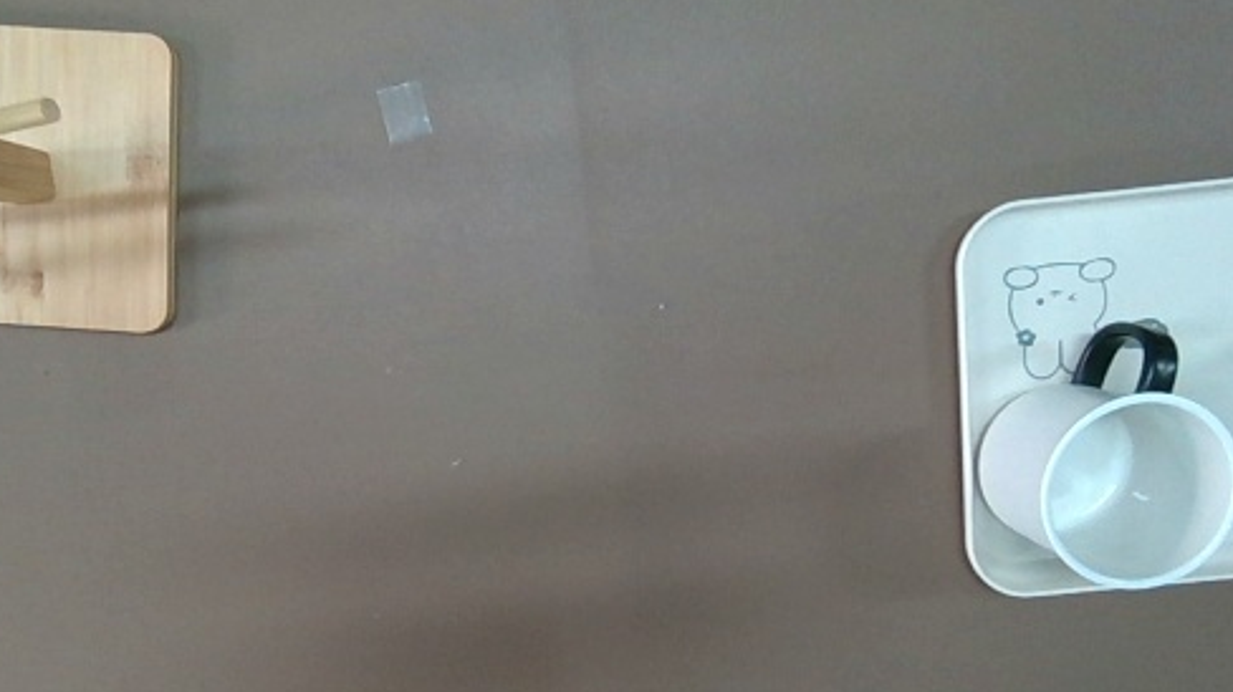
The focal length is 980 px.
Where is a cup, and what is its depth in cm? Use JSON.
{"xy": [1125, 486], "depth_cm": 54.4}
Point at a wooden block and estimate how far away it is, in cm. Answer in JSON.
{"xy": [79, 258], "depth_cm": 53.9}
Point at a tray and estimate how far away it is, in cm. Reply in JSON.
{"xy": [1198, 258], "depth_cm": 52.4}
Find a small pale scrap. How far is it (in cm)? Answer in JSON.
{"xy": [405, 114], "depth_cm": 52.8}
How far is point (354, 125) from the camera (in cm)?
53.0
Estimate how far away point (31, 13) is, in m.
0.53
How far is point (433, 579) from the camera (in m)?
0.56
